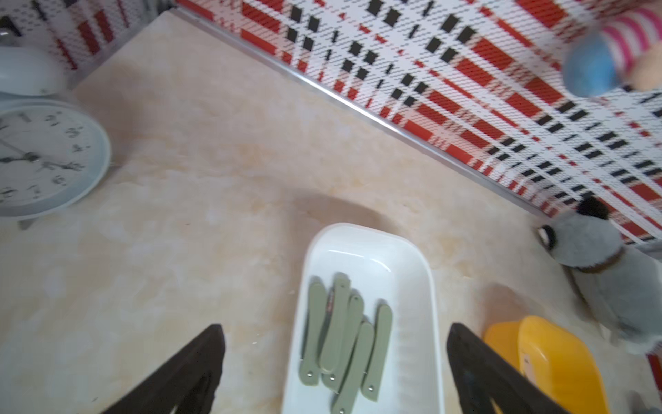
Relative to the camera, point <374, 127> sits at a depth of 18 inches.
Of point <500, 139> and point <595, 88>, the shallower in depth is point <595, 88>.
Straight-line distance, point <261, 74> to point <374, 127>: 9 inches.
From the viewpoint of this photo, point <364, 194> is 15 inches away.
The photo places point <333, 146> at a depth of 16 inches.
